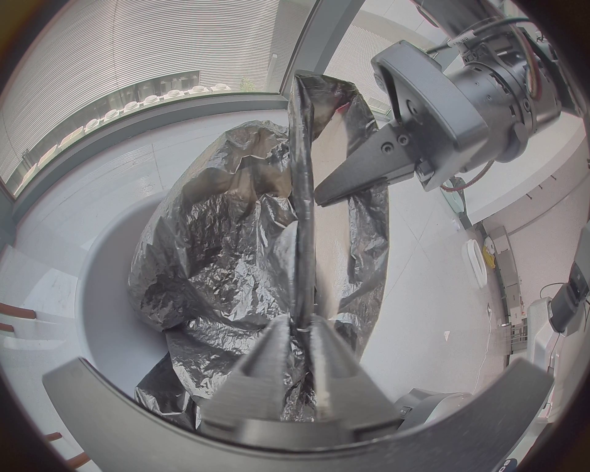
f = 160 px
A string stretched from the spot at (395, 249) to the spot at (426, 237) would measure 33 cm.
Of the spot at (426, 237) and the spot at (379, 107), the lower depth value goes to the spot at (426, 237).
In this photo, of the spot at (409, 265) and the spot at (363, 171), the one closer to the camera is the spot at (363, 171).
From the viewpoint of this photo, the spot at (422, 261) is 61 cm away.
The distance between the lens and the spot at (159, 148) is 38 cm.
